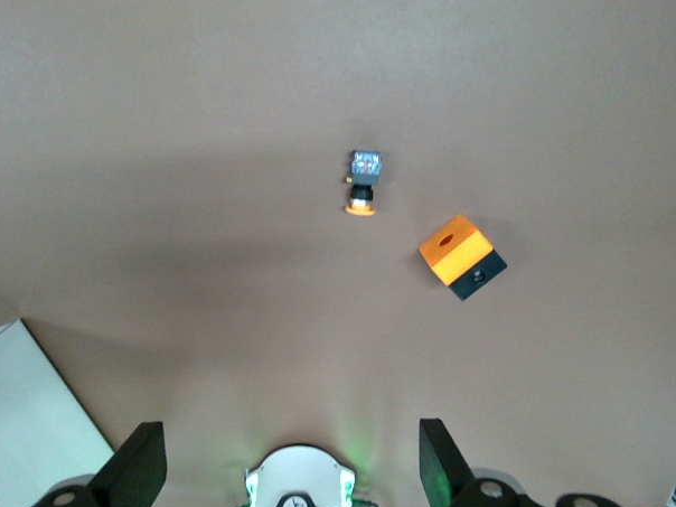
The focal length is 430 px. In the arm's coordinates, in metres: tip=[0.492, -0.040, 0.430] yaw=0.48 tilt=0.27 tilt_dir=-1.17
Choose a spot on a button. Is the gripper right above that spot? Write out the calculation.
Button: at (462, 256)
Spot straight below the gripper: (314, 192)
Error right in the image ≈ 0.178 m
Error up in the image ≈ -0.065 m
Image right, in the arm's axes = (cos(yaw), sin(yaw)) = (cos(0.48), sin(0.48)) = (0.887, 0.462)
Image up, in the arm's axes = (-sin(yaw), cos(yaw)) = (-0.462, 0.887)
Move = error right * image right + error up * image up = 0.178 * (0.887, 0.462) + (-0.065) * (-0.462, 0.887) = (0.188, 0.025) m
New position = tip + move = (0.492, -0.040) + (0.188, 0.025) = (0.680, -0.015) m
Distance to move = sqrt(0.188^2 + 0.025^2) = 0.190 m
Lined up (within 0.02 m)? 0.190 >= 0.02, so no
